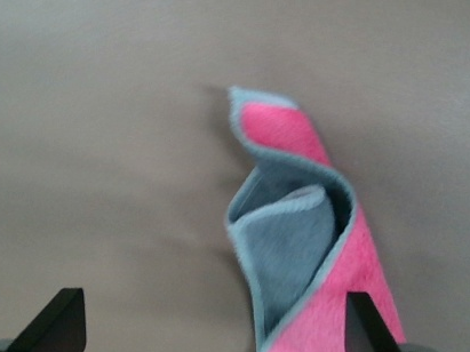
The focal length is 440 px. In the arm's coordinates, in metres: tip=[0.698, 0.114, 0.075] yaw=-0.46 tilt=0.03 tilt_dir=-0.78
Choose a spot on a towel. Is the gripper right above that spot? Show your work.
Towel: at (310, 286)
Going straight down, the gripper lands at: (223, 236)
Gap right in the image ≈ 0.042 m
Gap up in the image ≈ -0.019 m
Image right, in the arm's axes = (cos(yaw), sin(yaw)) = (cos(-0.46), sin(-0.46)) = (0.896, -0.444)
Image up, in the arm's axes = (-sin(yaw), cos(yaw)) = (0.444, 0.896)
Move = gap right × image right + gap up × image up = 0.042 × (0.896, -0.444) + (-0.019) × (0.444, 0.896) = (0.029, -0.036) m
Target = tip + move = (0.698, 0.114) + (0.029, -0.036) = (0.727, 0.078) m
Length of the move = √(0.029² + (-0.036)²) = 0.046 m
Lined up (within 0.02 m)? 0.046 ≥ 0.02, so no
